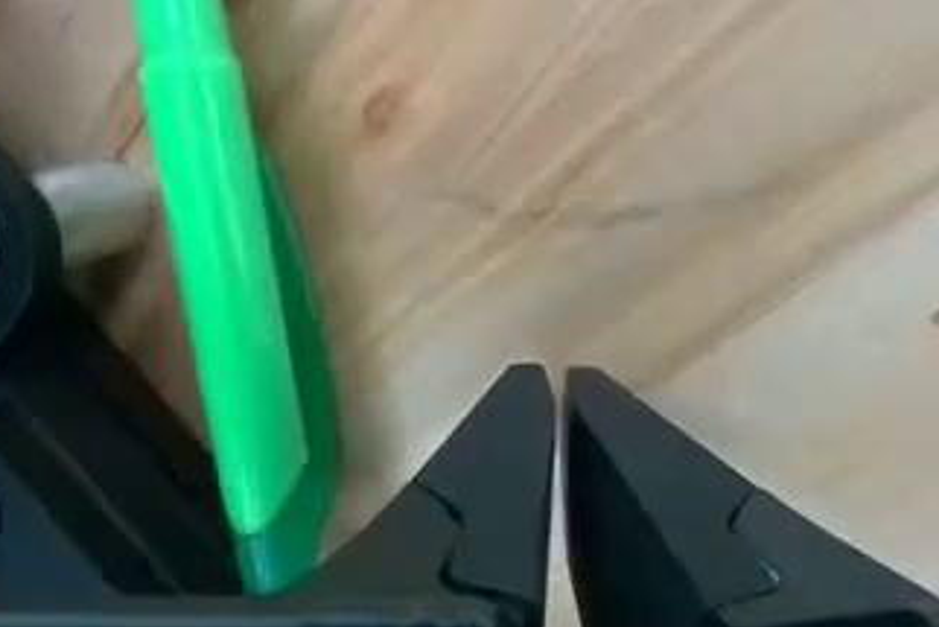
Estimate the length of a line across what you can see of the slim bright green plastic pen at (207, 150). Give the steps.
Real size: about 1.2 cm
Opposite edges: (152, 161), (258, 140)
Size in the image = sqrt((258 - 152)^2 + (161 - 140)^2) = 108 px
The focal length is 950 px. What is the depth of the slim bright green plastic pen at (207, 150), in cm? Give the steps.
Distance = focal length * real size / size in the image = 950 * 1.2 / 108 = 10.6 cm
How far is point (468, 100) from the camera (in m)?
0.109
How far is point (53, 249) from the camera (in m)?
0.109
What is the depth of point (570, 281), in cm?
11.0
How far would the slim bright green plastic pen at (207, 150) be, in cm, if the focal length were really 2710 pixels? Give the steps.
Distance = focal length * real size / size in the image = 2710 * 1.2 / 108 = 30.1 cm
